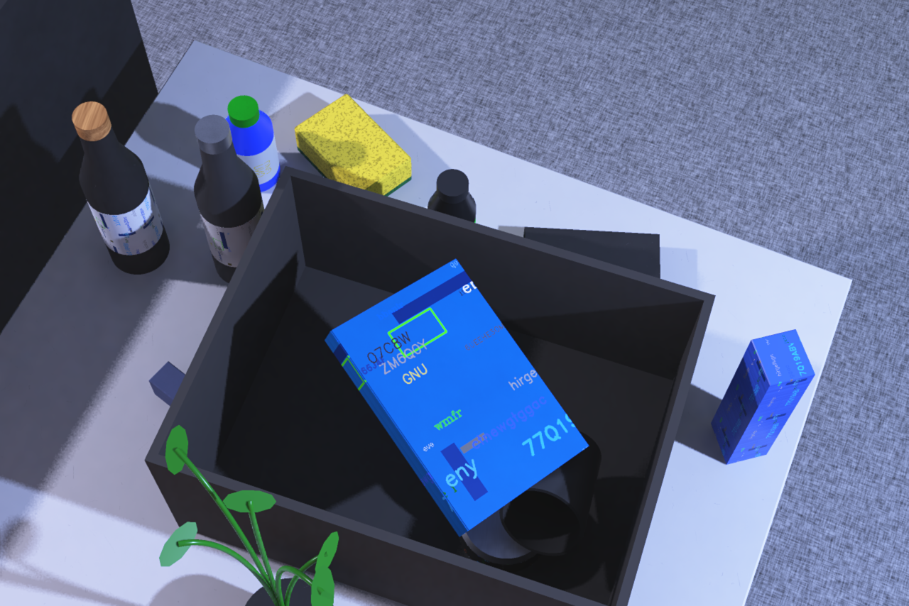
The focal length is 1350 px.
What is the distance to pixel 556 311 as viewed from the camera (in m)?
1.266

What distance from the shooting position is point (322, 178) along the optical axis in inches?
47.71

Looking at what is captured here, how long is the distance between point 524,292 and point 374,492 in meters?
0.232

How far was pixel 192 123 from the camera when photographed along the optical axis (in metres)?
1.443

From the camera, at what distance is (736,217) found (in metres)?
2.416

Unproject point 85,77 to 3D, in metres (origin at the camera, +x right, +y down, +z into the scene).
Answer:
(-0.402, -0.246, 1.469)

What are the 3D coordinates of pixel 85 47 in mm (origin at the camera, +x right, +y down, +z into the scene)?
(-396, -275, 1445)

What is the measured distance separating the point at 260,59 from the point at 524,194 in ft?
4.208

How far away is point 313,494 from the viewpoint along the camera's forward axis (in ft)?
4.096

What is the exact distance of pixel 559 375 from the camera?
4.295 feet

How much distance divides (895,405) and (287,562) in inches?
53.74

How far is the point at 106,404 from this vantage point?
129.0 centimetres

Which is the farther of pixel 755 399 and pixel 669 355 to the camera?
pixel 669 355

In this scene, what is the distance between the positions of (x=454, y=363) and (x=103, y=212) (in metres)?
0.374

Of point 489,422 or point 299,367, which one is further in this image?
point 299,367

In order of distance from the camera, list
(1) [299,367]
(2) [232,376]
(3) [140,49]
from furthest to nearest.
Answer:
(3) [140,49] → (1) [299,367] → (2) [232,376]

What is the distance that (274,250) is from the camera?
1.235 metres
